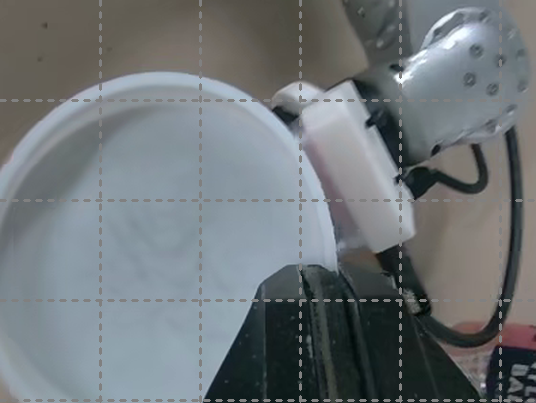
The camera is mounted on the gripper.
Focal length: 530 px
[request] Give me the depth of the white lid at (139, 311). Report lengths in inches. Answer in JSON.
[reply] {"answer_in": 4.3}
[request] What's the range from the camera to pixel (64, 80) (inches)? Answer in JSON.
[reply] {"answer_in": 9.2}
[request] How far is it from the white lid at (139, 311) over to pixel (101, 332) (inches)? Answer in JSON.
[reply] {"answer_in": 0.3}
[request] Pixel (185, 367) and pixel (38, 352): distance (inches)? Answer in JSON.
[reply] {"answer_in": 1.1}
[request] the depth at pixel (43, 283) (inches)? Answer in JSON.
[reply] {"answer_in": 4.1}
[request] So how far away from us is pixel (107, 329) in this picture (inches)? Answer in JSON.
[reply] {"answer_in": 4.2}
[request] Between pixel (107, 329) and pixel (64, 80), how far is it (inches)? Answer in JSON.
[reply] {"answer_in": 6.2}
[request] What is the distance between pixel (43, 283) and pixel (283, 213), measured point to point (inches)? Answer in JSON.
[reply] {"answer_in": 2.0}
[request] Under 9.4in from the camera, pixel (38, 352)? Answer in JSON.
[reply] {"answer": true}
